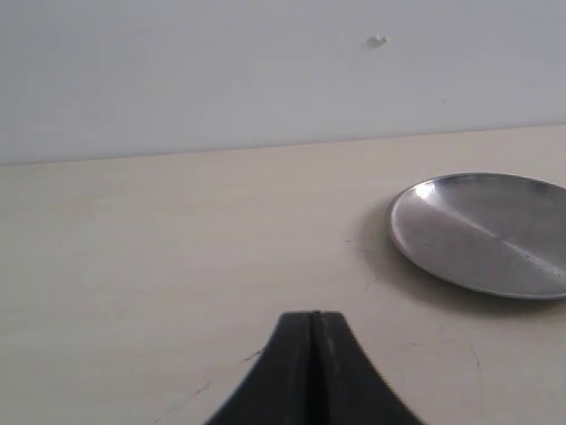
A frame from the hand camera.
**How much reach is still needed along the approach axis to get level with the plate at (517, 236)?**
35.8 centimetres

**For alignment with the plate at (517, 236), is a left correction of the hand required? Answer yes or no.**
no

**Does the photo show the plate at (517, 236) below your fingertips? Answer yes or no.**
no

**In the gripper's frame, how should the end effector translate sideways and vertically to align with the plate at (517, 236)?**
18.7 centimetres to the right and 13.0 centimetres down

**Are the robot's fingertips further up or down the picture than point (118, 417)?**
up

